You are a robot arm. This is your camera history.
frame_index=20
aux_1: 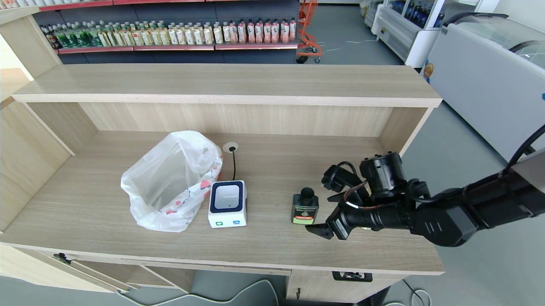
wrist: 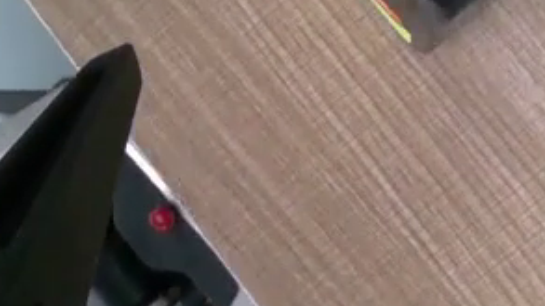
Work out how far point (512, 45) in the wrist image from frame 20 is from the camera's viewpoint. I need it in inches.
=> 7.9in
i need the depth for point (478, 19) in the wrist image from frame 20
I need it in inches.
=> 8.0in
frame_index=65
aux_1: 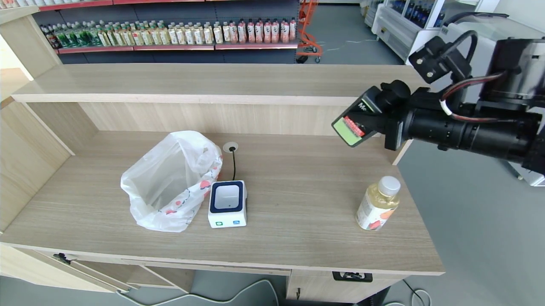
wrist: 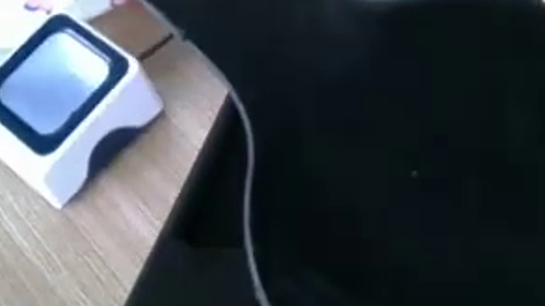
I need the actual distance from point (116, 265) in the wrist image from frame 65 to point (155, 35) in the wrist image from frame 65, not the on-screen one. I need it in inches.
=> 7.8in
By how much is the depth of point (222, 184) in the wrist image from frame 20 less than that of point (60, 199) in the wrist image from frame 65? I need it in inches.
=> 8.8in
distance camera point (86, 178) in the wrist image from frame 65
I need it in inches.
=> 18.1in
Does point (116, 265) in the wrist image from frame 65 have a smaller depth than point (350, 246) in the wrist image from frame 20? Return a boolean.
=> False
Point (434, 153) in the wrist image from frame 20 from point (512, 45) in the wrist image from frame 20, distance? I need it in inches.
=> 1.8in
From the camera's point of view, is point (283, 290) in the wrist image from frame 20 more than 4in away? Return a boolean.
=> True
